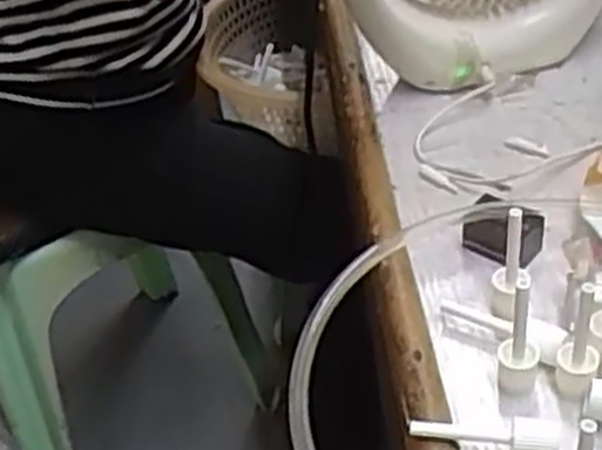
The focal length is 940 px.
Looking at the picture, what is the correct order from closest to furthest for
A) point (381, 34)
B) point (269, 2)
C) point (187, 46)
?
1. point (381, 34)
2. point (187, 46)
3. point (269, 2)

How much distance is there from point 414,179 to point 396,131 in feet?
0.188

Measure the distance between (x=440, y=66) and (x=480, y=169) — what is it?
8.5 centimetres

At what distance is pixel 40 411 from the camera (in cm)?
110.2

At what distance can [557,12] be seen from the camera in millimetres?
624

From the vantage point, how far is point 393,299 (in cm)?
47.5

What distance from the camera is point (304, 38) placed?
1.164 metres

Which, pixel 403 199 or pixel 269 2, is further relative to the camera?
pixel 269 2

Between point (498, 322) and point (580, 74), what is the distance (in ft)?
0.839

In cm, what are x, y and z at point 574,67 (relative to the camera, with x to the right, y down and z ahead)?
(19.0, -11.0, 64.0)

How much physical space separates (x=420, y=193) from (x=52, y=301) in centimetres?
58.5

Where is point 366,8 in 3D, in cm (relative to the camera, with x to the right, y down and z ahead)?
(4.4, -14.2, 61.8)

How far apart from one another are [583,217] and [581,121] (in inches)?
4.82

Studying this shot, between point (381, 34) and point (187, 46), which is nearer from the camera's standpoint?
point (381, 34)

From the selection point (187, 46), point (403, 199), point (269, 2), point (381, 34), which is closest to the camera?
point (403, 199)

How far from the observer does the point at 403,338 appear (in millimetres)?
457

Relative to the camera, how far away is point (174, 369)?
142.6 centimetres

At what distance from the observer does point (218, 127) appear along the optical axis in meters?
0.984

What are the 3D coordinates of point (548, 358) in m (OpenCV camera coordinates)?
(0.117, 0.063, 0.436)

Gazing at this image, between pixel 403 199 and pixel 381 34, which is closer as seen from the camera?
pixel 403 199

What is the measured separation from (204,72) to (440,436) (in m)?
0.685

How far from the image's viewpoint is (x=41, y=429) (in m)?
1.112

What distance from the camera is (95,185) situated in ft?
3.155
